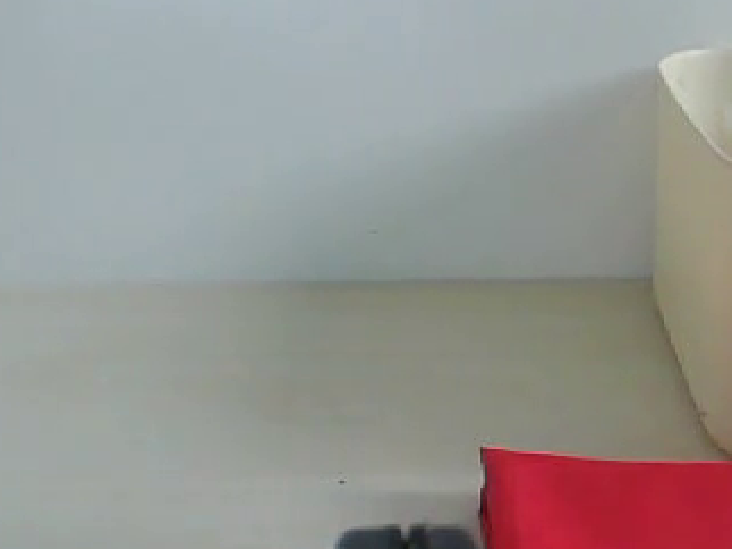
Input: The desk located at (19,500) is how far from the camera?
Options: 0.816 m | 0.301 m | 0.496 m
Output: 0.496 m
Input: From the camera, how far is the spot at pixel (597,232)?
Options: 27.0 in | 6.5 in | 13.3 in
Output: 27.0 in
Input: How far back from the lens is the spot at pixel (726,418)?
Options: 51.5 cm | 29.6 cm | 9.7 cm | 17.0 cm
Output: 51.5 cm
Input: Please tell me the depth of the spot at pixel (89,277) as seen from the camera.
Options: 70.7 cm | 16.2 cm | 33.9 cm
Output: 70.7 cm
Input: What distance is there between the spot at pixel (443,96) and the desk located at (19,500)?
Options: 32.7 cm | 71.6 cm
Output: 32.7 cm
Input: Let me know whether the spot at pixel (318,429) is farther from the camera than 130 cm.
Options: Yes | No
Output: No
